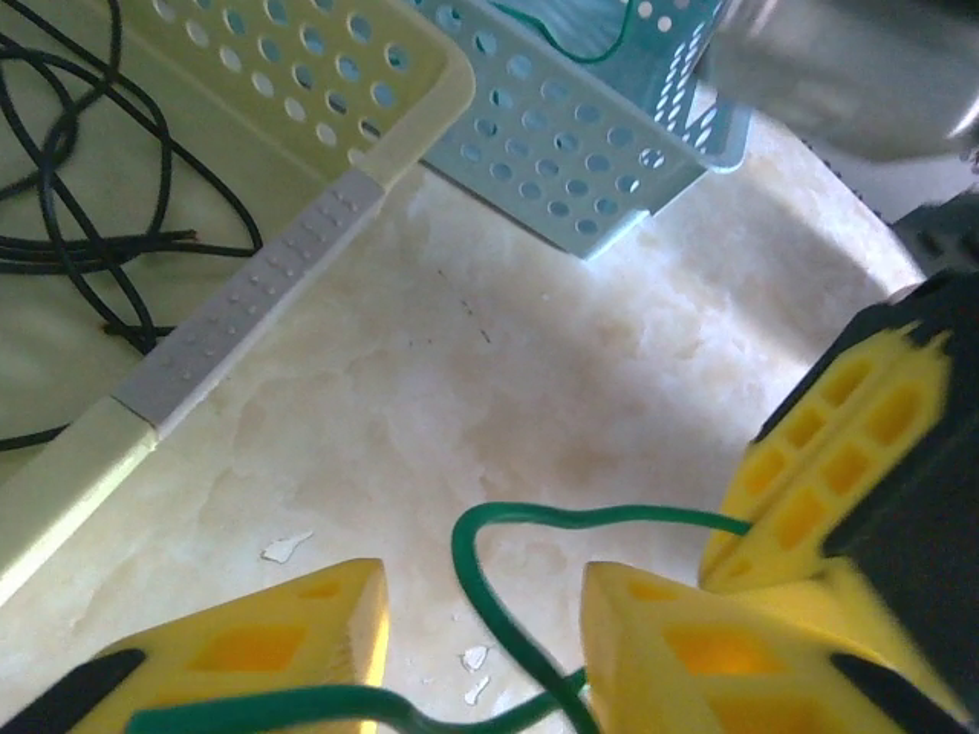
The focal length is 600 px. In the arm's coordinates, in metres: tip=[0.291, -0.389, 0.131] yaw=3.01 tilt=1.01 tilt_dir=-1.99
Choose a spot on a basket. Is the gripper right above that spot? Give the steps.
Basket: pixel (308, 98)
Where the gripper would land: (331, 641)
Gap right in the image ≈ -0.040 m
Gap up in the image ≈ 0.176 m
Image right, in the arm's axes = (cos(yaw), sin(yaw)) = (cos(3.01), sin(3.01)) = (-0.991, 0.131)
Image up, in the arm's axes = (-sin(yaw), cos(yaw)) = (-0.131, -0.991)
Move = gap right × image right + gap up × image up = -0.040 × (-0.991, 0.131) + 0.176 × (-0.131, -0.991) = (0.017, -0.180) m
Target = tip + move = (0.291, -0.389) + (0.017, -0.180) = (0.308, -0.569) m
Length of the move = √(0.017² + (-0.180)²) = 0.181 m
Lined up (within 0.02 m)? 0.181 ≥ 0.02, so no
